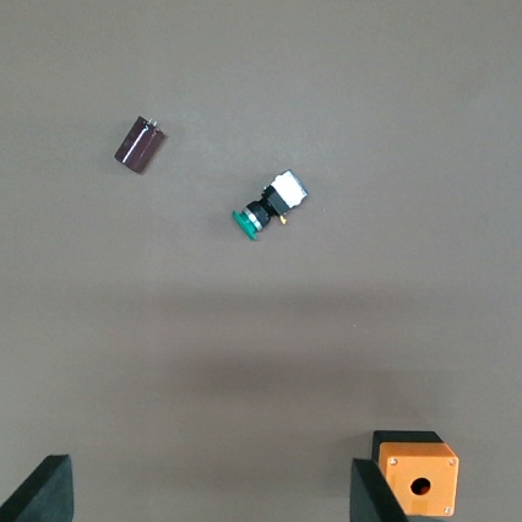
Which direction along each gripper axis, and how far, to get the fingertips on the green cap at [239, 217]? right 6 millimeters, then up 103 millimeters, then forward 356 millimeters
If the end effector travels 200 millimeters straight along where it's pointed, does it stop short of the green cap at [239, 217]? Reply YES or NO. YES
